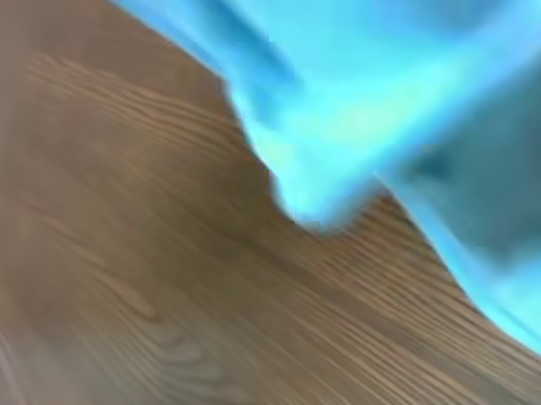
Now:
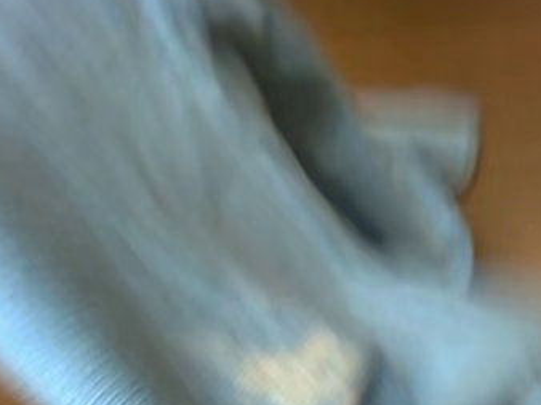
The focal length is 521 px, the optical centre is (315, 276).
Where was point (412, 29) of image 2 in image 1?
out of view
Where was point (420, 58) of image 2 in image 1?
out of view
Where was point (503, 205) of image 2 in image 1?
out of view
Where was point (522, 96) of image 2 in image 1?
out of view
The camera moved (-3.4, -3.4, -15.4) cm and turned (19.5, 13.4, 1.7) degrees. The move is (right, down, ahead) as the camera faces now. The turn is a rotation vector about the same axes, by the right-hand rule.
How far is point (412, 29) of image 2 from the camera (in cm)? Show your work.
In image 1: out of view, so can't triangulate
Depth by eye ≈ 53.2 cm
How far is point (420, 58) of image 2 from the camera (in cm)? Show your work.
In image 1: out of view, so can't triangulate
Depth by eye ≈ 51.3 cm
